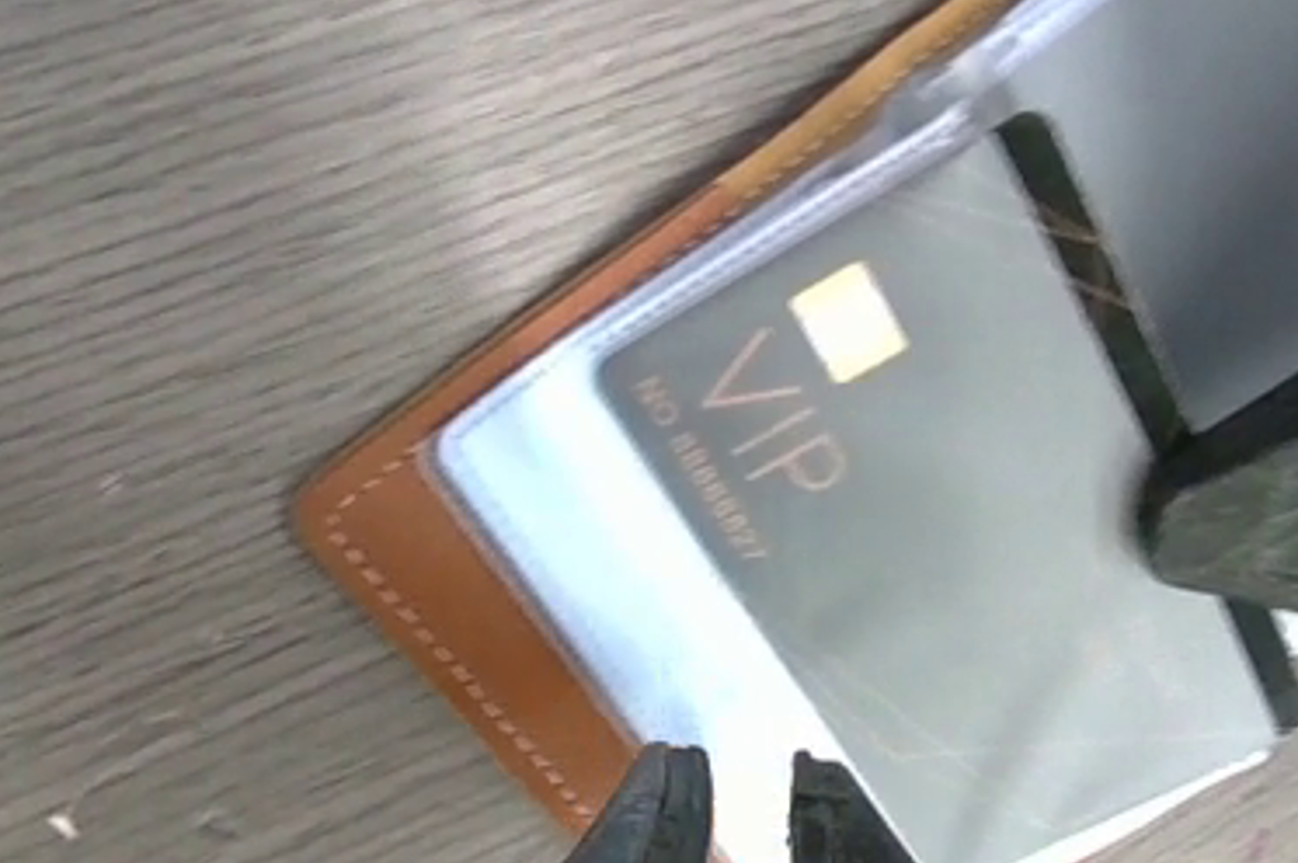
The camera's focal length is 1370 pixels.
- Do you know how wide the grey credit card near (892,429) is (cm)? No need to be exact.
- approximately 5 cm
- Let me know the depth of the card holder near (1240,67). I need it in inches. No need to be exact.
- approximately 7 in
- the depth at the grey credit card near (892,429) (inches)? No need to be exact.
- approximately 6 in
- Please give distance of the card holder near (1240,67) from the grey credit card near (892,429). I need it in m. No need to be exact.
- approximately 0.07 m
